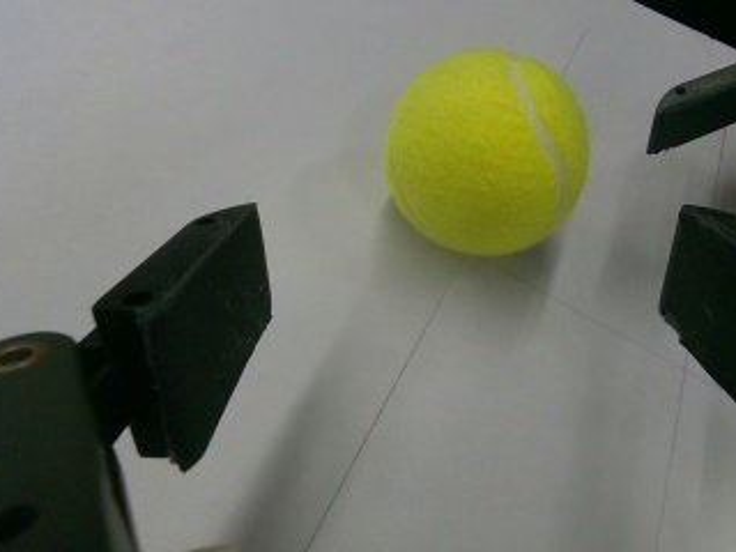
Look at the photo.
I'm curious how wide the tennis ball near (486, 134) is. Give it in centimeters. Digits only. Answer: 6.1
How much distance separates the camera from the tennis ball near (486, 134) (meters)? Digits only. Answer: 0.138
